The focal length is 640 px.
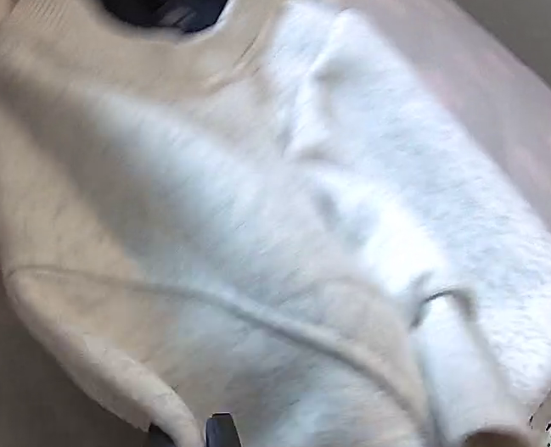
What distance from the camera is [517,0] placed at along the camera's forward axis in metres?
1.703

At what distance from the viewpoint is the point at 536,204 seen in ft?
1.912

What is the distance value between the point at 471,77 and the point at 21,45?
26.65 inches

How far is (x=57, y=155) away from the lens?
0.572ft

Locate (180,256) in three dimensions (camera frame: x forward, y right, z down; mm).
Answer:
(166, -25, 9)

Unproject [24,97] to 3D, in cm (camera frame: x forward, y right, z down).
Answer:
(17.6, -7.4, -3.9)

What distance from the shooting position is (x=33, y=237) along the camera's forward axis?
159 millimetres

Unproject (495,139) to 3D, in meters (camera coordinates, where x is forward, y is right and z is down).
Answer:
(0.643, 0.236, -0.092)

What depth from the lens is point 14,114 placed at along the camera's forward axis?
6.97 inches

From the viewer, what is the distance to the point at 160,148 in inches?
6.82

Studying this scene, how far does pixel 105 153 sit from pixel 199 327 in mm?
56

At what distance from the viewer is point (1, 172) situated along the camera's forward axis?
0.550ft

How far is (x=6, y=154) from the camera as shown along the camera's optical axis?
0.171 metres

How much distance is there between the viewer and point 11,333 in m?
0.204
